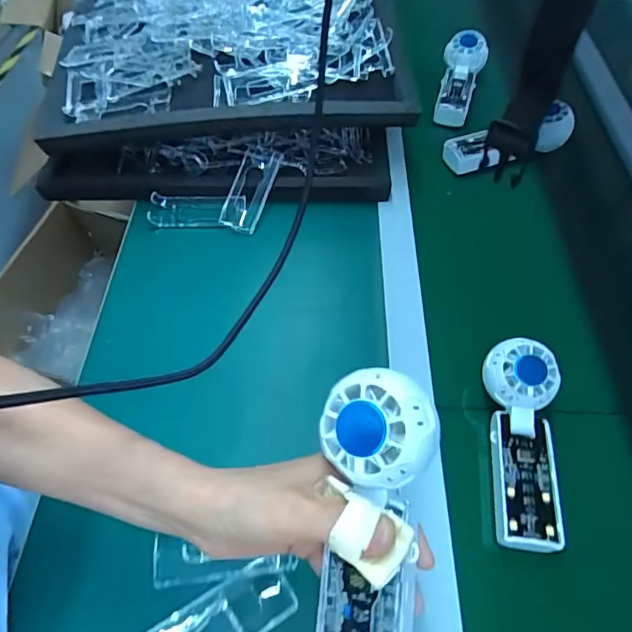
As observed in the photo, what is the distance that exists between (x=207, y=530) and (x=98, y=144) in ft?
1.54

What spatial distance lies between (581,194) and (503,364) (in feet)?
1.28

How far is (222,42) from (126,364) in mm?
406

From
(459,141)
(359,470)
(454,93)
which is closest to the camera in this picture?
(359,470)

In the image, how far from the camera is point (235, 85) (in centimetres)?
55.4

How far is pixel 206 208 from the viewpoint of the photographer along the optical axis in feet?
1.90

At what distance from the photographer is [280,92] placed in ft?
1.77

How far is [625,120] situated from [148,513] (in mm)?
803

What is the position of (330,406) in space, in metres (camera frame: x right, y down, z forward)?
(0.008, 0.049, 0.257)

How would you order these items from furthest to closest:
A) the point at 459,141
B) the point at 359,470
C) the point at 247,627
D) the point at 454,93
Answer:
1. the point at 454,93
2. the point at 459,141
3. the point at 247,627
4. the point at 359,470

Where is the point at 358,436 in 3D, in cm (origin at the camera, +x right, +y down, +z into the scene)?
(2.1, 6.1, 24.1)

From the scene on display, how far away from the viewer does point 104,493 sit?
0.888 ft

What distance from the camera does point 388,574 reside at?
22.3 centimetres

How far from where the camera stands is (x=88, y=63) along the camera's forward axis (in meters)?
0.59

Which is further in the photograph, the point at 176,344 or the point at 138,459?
the point at 176,344

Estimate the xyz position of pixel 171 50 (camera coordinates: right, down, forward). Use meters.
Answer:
(-0.174, -0.322, 0.581)

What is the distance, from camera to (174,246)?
575 millimetres

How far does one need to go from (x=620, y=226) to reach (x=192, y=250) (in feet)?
1.95

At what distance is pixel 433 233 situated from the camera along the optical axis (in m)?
0.76

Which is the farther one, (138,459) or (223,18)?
(223,18)

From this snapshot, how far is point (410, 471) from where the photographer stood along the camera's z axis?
0.24 meters

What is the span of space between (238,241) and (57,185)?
0.23 m

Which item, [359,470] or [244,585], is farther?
[244,585]
